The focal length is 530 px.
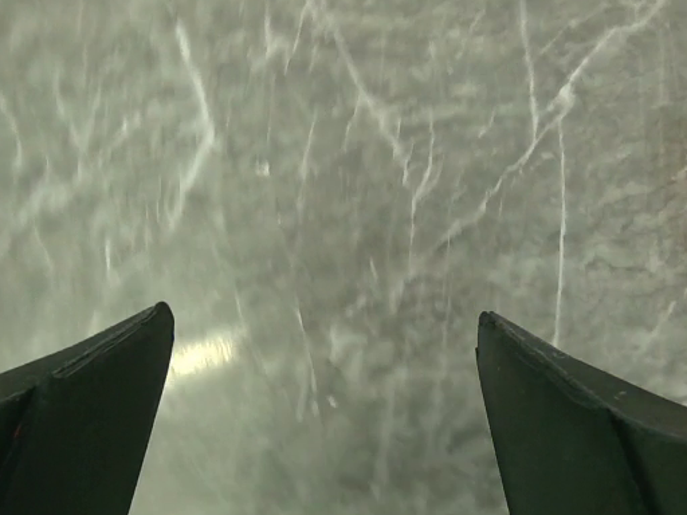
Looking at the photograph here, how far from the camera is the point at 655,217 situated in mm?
375

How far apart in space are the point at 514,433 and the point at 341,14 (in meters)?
0.354

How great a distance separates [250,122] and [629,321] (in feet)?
0.958

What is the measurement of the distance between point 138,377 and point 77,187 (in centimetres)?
25.6

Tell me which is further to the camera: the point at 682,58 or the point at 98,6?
the point at 682,58

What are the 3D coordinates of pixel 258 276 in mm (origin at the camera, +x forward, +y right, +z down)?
(334, -54, 12)

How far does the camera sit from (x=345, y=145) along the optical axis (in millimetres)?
364

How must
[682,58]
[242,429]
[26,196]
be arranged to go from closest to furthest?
[242,429], [26,196], [682,58]

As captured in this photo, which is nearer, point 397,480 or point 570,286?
point 397,480

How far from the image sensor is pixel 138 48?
1.202 feet

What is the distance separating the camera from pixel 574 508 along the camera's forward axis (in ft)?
0.284

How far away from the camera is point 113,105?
354mm

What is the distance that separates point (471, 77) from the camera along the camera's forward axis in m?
0.389

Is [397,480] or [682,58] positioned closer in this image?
[397,480]

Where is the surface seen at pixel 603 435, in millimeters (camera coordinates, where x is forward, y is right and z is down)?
(76, 38, 26)

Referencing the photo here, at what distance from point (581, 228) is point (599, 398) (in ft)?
1.023

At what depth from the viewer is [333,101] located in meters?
0.372

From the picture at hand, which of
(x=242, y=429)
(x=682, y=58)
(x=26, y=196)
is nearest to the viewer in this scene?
(x=242, y=429)

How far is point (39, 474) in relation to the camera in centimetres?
8.6

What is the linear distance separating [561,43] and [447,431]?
0.304 m

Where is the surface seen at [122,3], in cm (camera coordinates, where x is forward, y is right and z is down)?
(37.4, -15.8, -18.2)

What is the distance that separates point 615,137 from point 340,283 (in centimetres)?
23.6

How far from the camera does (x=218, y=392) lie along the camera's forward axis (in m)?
0.315
